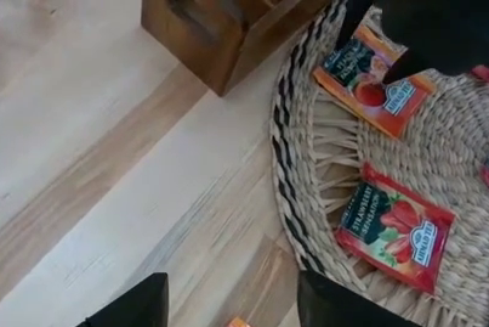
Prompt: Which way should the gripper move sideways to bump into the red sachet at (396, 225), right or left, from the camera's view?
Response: Right.

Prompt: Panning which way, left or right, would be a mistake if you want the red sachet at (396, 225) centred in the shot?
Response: Left.

